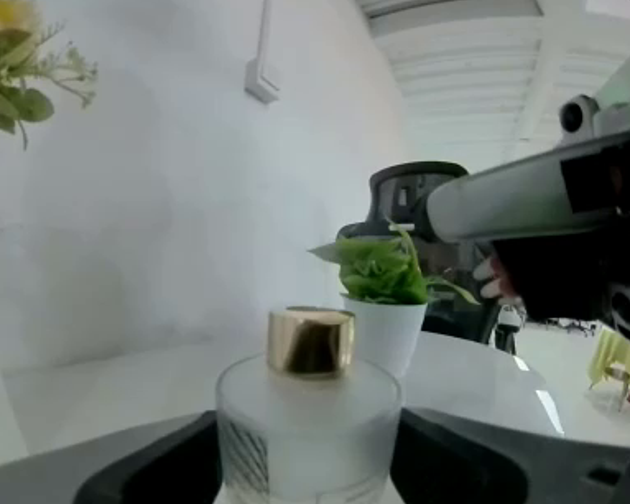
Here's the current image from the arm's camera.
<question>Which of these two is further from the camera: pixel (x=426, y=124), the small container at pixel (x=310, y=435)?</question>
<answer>Pixel (x=426, y=124).</answer>
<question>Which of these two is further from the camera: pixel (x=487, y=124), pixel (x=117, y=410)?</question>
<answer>Pixel (x=487, y=124).</answer>
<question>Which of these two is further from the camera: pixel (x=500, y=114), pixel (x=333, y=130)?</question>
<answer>Pixel (x=500, y=114).</answer>
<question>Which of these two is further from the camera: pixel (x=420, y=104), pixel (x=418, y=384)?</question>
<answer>Pixel (x=420, y=104).</answer>
